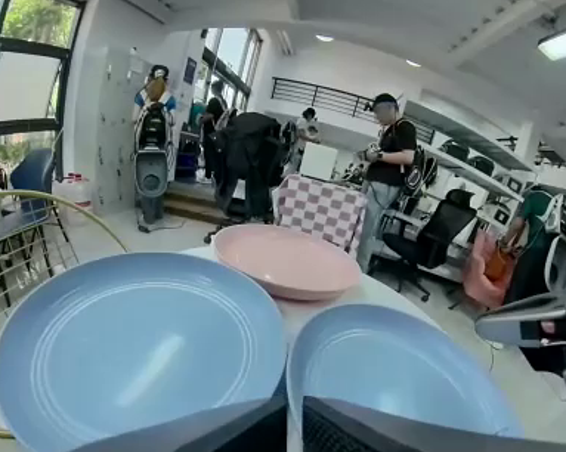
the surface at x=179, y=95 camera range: 3.51 m
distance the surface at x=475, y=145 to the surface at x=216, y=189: 2.92 m
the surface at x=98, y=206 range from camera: 2.12 m
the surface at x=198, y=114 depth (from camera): 4.04 m
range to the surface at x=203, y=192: 2.89 m
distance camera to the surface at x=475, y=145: 2.23 m
